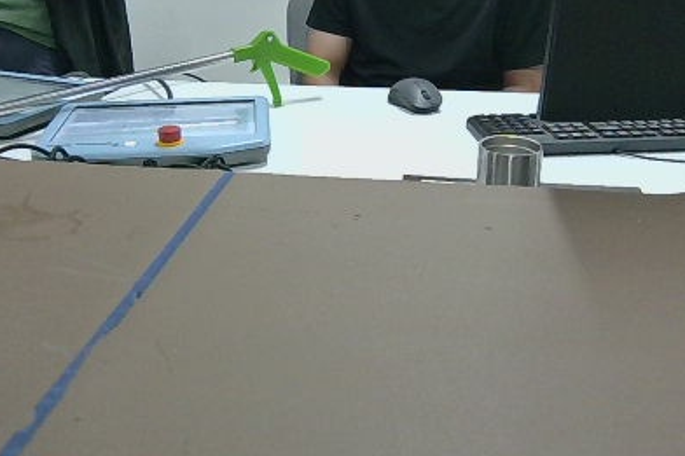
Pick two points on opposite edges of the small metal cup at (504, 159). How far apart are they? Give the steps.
Physical size ~ 5.5 cm
Edge pixels: (477, 158), (540, 161)
Apparent size = sqrt((540 - 477)**2 + (161 - 158)**2) = 63 px
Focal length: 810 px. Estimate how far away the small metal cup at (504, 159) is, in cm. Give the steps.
Distance from the camera = focal length * physical size / apparent size = 810 * 5.5 / 63 = 70.7 cm
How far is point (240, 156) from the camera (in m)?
1.009
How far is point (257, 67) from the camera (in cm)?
126.4
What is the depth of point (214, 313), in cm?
49.1
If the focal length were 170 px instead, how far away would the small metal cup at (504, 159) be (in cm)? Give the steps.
Distance from the camera = focal length * physical size / apparent size = 170 * 5.5 / 63 = 14.8 cm
